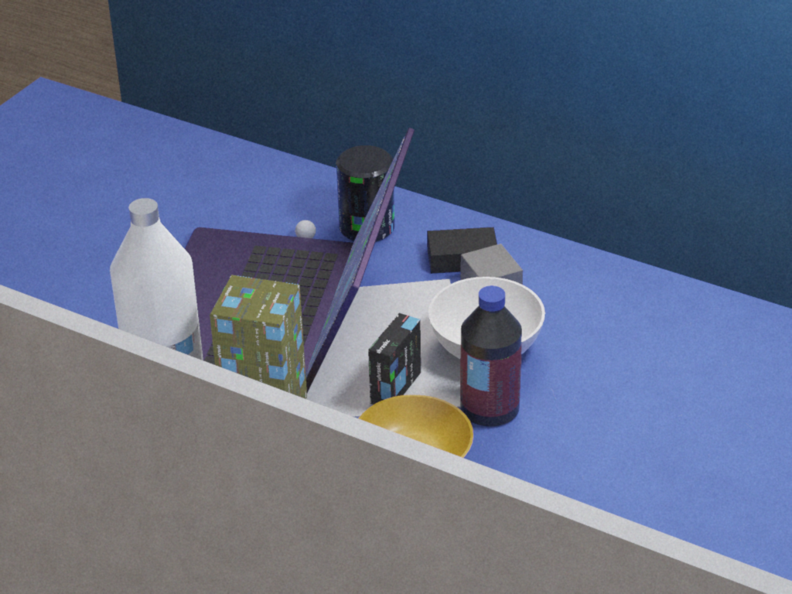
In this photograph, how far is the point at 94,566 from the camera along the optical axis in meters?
1.707

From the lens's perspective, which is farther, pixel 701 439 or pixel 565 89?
pixel 565 89

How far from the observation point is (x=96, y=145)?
8.249ft

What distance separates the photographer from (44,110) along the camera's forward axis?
2592 millimetres

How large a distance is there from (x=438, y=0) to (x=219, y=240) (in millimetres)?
469

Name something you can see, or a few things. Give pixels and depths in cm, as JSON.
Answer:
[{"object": "box", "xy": [394, 359], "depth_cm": 201.1}, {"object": "can", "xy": [362, 189], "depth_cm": 225.6}]

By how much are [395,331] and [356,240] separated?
0.239m

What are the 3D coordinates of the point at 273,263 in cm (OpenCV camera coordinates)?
(-15.7, -4.3, 225.6)

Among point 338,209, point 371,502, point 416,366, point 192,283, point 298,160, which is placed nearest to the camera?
point 371,502

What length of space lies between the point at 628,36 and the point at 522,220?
0.376m

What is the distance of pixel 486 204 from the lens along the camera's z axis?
260.9 centimetres

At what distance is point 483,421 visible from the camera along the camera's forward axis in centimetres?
201.7

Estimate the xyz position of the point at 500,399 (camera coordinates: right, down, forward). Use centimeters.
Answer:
(11.9, 11.6, 199.8)

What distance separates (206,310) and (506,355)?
0.424 meters

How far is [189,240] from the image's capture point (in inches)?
90.60

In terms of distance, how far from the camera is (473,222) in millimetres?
2346

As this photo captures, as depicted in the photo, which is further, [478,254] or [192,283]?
[478,254]

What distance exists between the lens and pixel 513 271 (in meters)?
2.181
